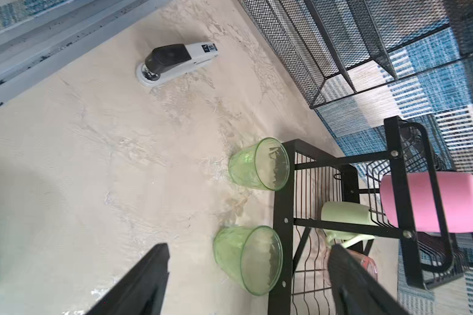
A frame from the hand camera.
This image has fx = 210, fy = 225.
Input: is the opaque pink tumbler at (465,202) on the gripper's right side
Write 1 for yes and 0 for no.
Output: 1
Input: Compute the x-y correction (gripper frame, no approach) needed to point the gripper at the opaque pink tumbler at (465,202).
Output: 10.6 inches right, then 3.7 inches down
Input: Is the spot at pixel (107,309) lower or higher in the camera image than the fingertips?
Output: lower
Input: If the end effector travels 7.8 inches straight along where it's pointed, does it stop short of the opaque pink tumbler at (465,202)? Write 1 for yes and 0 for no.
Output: 0
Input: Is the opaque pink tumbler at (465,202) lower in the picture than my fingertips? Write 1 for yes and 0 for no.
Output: 0
